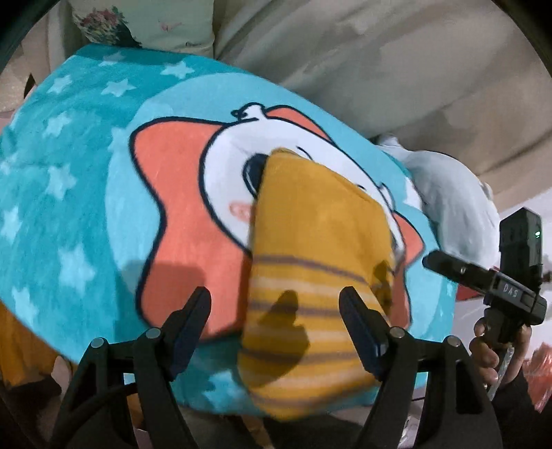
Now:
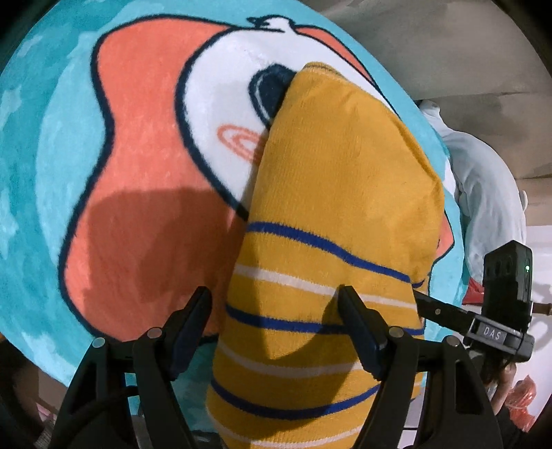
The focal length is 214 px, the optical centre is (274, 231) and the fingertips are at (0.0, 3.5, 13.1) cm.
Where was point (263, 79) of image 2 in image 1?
[250, 166]
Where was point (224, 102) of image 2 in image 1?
[229, 186]
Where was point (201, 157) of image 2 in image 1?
[223, 225]
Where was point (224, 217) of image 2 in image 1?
[242, 263]
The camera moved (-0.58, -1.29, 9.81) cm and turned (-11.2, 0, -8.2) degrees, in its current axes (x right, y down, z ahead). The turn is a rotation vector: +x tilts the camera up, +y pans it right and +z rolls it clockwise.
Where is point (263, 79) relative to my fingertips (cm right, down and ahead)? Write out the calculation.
In image 1: (250, 166)
Lens distortion: too large to triangulate
Depth by eye ≈ 13.9 cm
Right of the camera ≈ -0.9 cm
Down from the camera ≈ -12.2 cm
From the fingertips = (right, down, depth) - fingertips = (-0.9, -12.2, 13.9) - (0.0, 3.5, 13.1) = (-0.9, -15.7, 0.8) cm
Is that point where the fingertips would close? no
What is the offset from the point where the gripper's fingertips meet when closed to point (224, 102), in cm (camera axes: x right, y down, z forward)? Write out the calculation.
In image 1: (229, 186)
Lens distortion: too large to triangulate
Depth by eye ≈ 12.6 cm
Right of the camera ≈ -3.5 cm
Down from the camera ≈ -9.0 cm
From the fingertips = (right, down, depth) - fingertips = (-3.5, -9.0, 12.6) - (0.0, 3.5, 13.1) = (-3.5, -12.5, -0.5) cm
Is that point where the fingertips would close? no
